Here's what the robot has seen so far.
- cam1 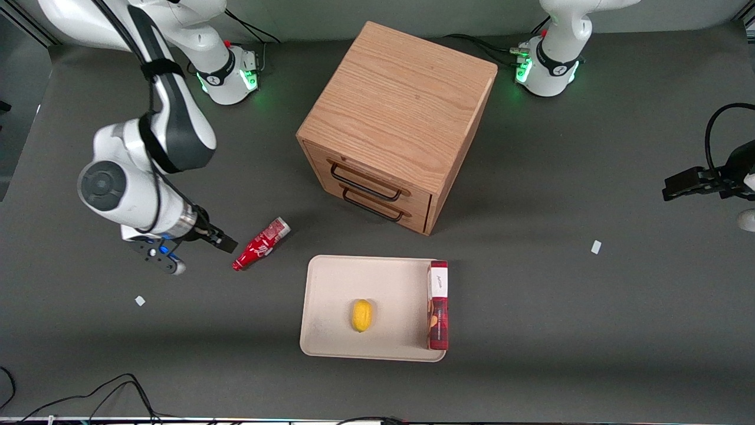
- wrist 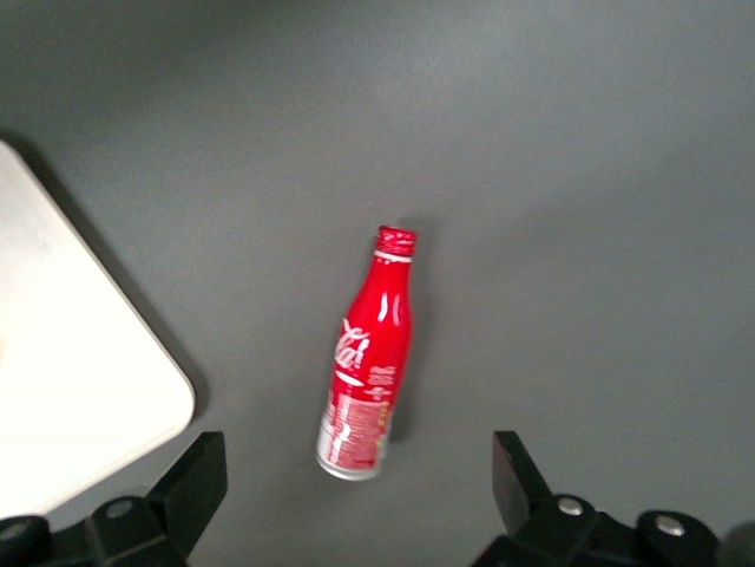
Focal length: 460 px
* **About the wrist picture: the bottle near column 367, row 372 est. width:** 4.9 centimeters
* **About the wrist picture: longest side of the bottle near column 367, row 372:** 18.1 centimeters
